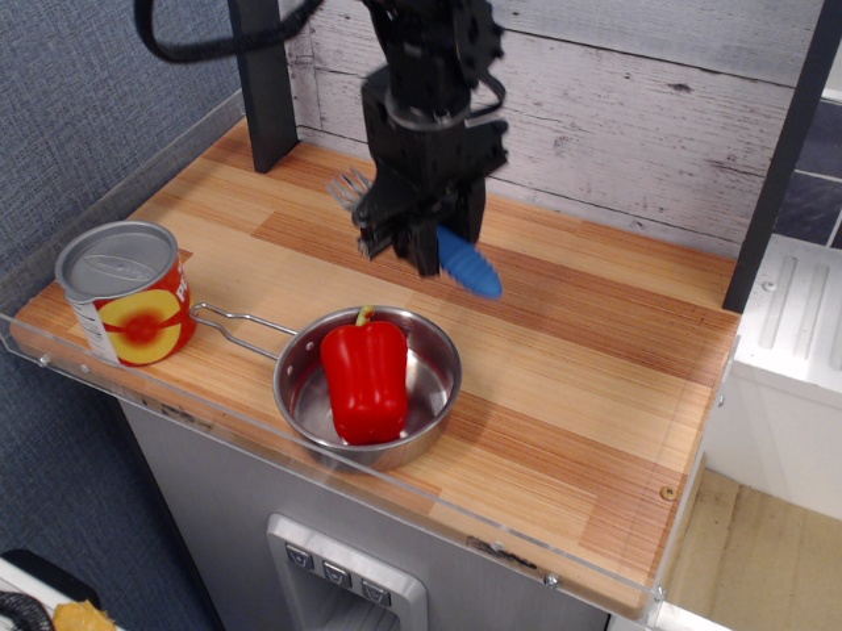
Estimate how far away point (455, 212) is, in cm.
44.7
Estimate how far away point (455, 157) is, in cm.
39.7
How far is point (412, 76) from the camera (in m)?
0.353
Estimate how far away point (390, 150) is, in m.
0.402
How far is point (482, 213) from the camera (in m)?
0.443
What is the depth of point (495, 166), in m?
0.441
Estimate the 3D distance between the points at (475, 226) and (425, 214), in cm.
4.4
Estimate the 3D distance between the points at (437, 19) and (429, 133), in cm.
5.0
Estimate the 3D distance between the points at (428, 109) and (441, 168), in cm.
3.8
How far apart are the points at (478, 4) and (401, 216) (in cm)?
11.5
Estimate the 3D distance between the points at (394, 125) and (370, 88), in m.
0.020
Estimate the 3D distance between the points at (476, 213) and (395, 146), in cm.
6.7
